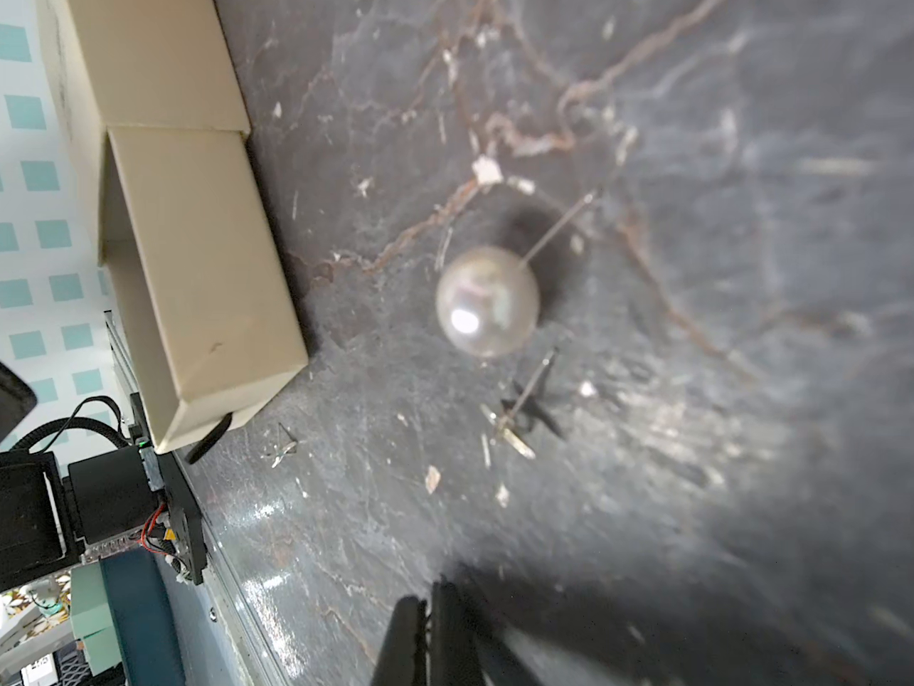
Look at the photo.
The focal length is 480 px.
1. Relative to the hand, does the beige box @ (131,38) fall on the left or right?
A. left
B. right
A
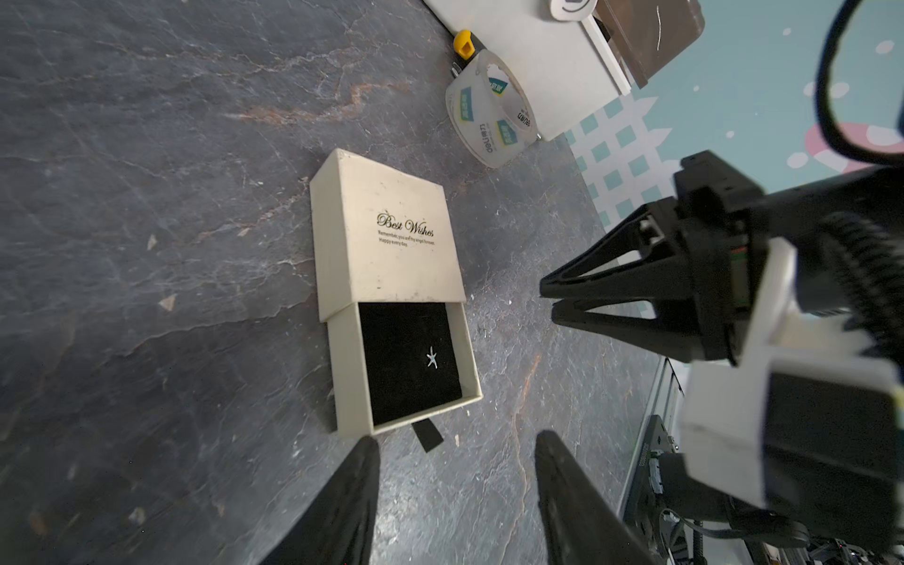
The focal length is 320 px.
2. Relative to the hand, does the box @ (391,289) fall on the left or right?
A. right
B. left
B
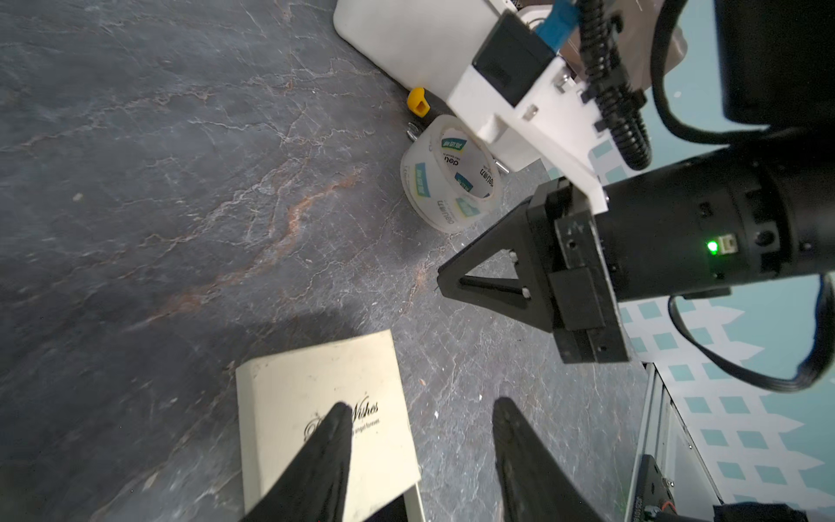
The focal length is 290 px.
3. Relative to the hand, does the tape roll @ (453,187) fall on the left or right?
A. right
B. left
A
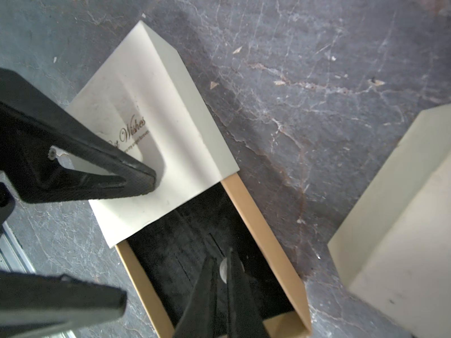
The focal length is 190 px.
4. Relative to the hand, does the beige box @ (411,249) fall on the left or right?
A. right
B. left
A
